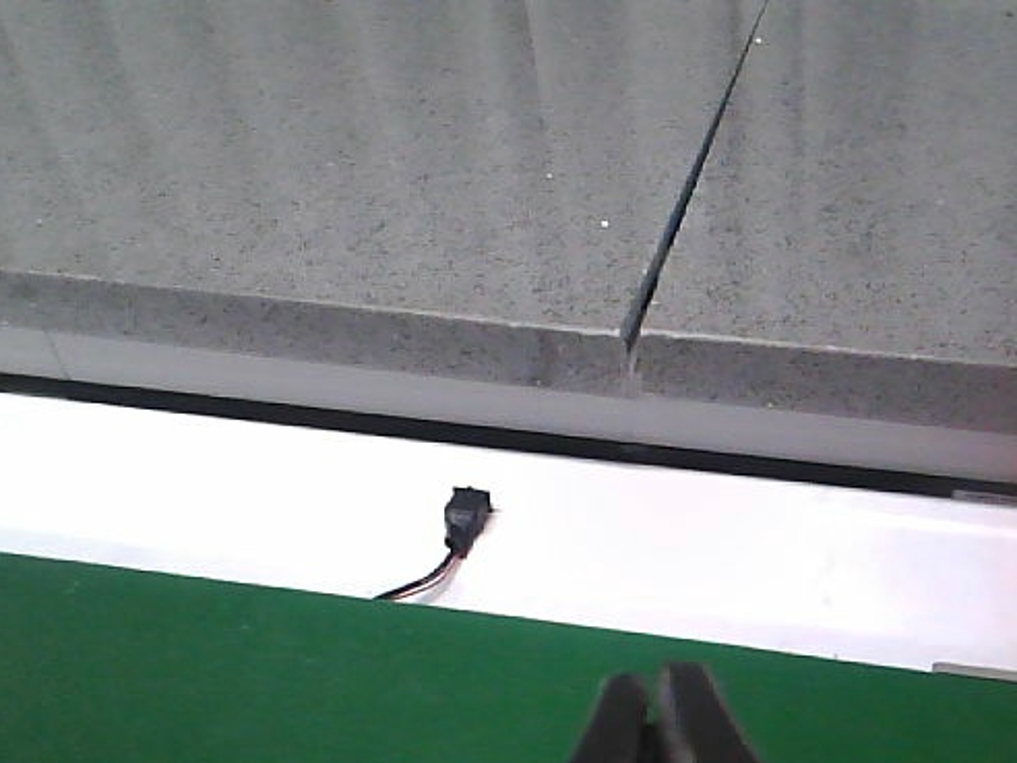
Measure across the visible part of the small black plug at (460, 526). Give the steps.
True span ≈ 3.5 cm
Edges: (451, 548), (477, 489)
Span in the image = √((477 - 451)² + (548 - 489)²) = 64 px
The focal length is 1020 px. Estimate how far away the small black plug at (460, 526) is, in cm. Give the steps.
Distance = focal length × true span / span in the image = 1020 × 3.5 / 64 = 55.8 cm
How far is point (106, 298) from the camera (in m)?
0.564
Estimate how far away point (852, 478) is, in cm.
55.9
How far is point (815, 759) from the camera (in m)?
0.352
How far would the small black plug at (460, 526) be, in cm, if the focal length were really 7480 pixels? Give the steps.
Distance = focal length × true span / span in the image = 7480 × 3.5 / 64 = 409.1 cm
